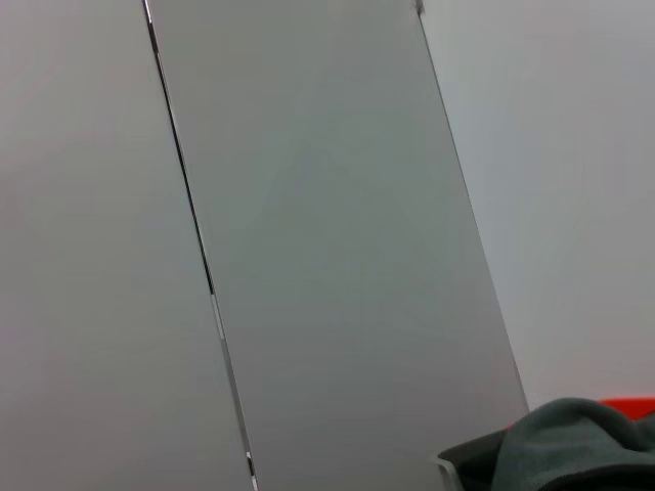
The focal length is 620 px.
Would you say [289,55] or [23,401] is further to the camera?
[289,55]

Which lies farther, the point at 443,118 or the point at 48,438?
the point at 443,118

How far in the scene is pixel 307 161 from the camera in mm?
855

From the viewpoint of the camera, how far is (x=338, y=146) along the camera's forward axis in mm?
873

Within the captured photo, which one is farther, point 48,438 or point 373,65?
point 373,65

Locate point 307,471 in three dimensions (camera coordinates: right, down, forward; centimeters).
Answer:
(-3.3, 27.8, 77.3)

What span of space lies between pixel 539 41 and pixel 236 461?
2.100 feet

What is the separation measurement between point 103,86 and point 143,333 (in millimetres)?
322

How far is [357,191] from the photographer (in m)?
0.87

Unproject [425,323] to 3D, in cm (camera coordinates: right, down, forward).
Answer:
(12.5, 10.5, 85.6)

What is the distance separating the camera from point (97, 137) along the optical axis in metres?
0.79

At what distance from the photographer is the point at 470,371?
2.829 feet

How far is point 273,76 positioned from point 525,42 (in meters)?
0.34

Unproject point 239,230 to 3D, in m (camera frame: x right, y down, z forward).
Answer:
(-0.124, -0.022, 0.812)

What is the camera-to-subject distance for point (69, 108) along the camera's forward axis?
2.597ft

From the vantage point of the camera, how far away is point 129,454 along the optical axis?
74.3cm

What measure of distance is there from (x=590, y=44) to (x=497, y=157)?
0.20m

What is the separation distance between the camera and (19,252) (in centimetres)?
76.4

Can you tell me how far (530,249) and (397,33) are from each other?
1.245ft

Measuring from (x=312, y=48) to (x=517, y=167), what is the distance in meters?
0.33

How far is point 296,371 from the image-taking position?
79.4 centimetres
